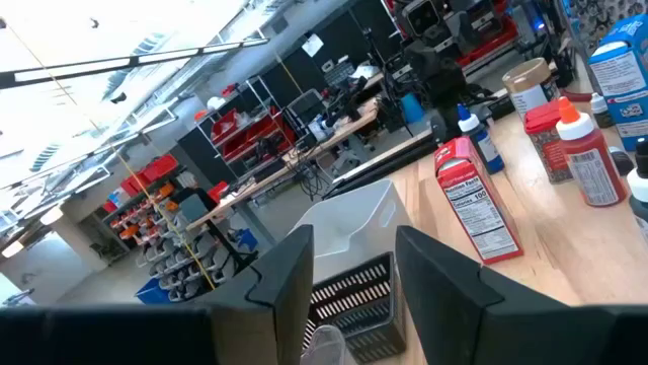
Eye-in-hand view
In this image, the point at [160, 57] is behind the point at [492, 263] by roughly 12.0ft.
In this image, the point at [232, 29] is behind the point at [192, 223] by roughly 5.9ft.
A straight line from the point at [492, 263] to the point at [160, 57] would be 15.1ft long.
